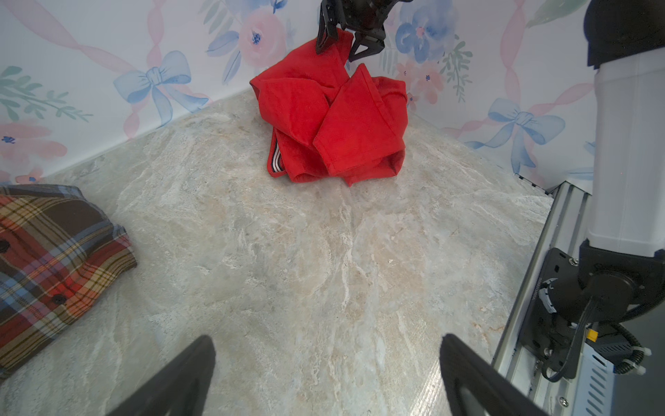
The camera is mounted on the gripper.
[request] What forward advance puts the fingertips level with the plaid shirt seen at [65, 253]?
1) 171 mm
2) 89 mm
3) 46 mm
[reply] 1) 171 mm
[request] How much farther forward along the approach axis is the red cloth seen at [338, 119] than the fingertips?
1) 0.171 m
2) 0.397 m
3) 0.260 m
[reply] 2) 0.397 m
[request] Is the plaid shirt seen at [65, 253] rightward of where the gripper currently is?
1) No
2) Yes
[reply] 1) No
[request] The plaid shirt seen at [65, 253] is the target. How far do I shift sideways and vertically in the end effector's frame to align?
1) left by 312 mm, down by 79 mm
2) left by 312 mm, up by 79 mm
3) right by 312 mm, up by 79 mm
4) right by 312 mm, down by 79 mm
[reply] 1) left by 312 mm, down by 79 mm
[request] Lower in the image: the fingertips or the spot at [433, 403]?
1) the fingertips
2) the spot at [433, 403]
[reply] 2) the spot at [433, 403]
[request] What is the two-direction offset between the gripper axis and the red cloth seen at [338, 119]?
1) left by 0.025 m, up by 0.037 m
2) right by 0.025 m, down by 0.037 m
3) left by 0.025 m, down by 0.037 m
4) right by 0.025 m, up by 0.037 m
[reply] 4) right by 0.025 m, up by 0.037 m
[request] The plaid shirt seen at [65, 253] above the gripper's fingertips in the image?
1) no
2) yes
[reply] 2) yes
